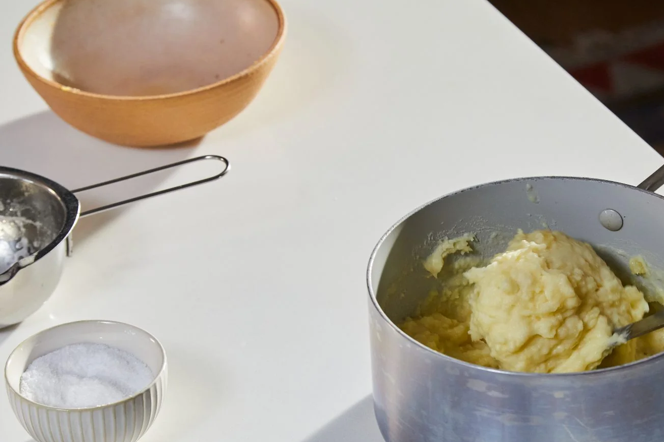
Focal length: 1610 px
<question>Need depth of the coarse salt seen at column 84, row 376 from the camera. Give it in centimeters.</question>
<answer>Depth: 91.6 centimetres.</answer>
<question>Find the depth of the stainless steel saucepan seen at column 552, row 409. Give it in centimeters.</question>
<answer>Depth: 82.0 centimetres.</answer>
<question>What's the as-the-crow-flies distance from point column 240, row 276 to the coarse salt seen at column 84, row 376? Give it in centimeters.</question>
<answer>My estimate is 16.6 centimetres.</answer>
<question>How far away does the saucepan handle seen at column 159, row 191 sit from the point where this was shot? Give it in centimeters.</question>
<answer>Somewhere near 111.0 centimetres.</answer>
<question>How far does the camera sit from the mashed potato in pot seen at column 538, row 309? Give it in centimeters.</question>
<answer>91.6 centimetres, roughly.</answer>
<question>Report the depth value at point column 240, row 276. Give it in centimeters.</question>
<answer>That's 105.6 centimetres.</answer>
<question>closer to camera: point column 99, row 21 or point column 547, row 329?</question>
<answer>Point column 547, row 329, by the look of it.</answer>
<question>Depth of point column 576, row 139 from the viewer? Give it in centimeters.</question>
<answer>Close to 119.5 centimetres.</answer>
